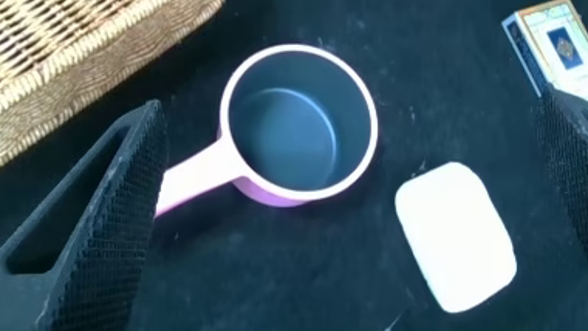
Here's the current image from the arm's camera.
the spot at pixel (14, 198) depth = 11 inches
the pink pot at (294, 133) depth = 12 inches
the spot at pixel (438, 102) depth = 14 inches
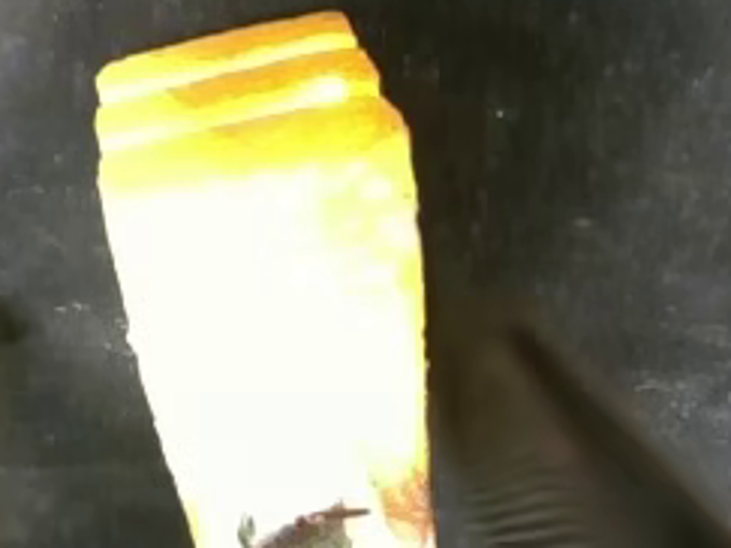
the small yellow wrapped block at (272, 341) depth = 3 inches
the spot at pixel (275, 326) depth = 3 inches
the spot at pixel (338, 308) depth = 3 inches
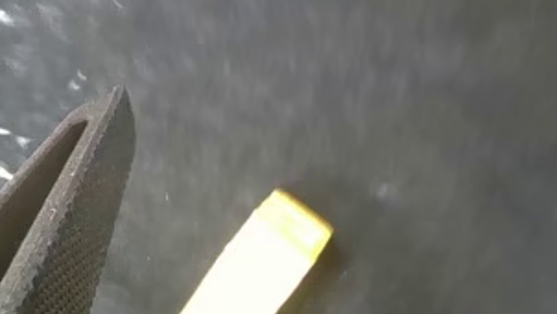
the packet at (246, 292) depth = 8 inches
the spot at pixel (528, 187) depth = 8 inches
the spot at pixel (366, 281) depth = 9 inches
